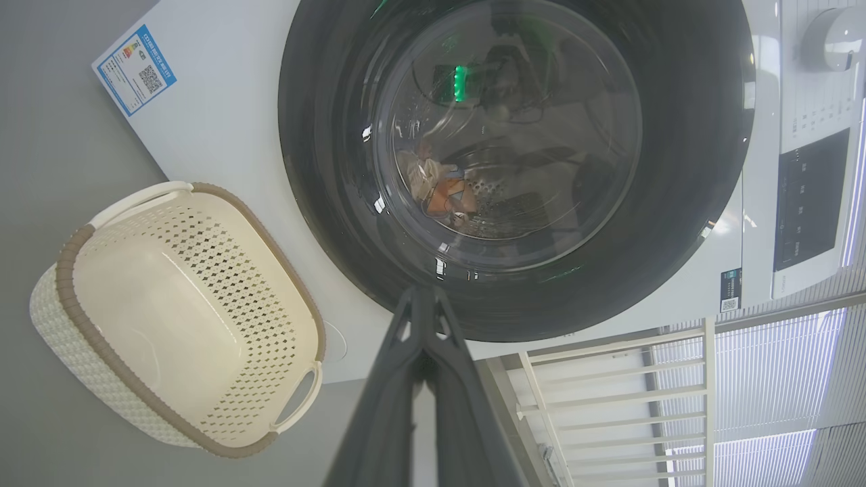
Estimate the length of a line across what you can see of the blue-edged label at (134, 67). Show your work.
Actual span ≈ 6.8 cm
Edges: (120, 46), (154, 97)
Apparent span = sqrt((154 - 120)^2 + (97 - 46)^2) = 61 px
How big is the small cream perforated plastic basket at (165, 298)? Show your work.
Actual span ≈ 28.4 cm
Edges: (96, 215), (278, 433)
Apparent span = sqrt((278 - 96)^2 + (433 - 215)^2) = 284 px
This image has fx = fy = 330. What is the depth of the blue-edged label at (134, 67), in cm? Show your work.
Depth = focal length * actual span / apparent span = 330 * 6.8 / 61 = 36.8 cm
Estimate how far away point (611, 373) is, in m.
1.55
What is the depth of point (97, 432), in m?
0.32
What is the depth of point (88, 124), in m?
0.39
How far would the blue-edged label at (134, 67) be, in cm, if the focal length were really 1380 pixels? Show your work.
Depth = focal length * actual span / apparent span = 1380 * 6.8 / 61 = 153.8 cm
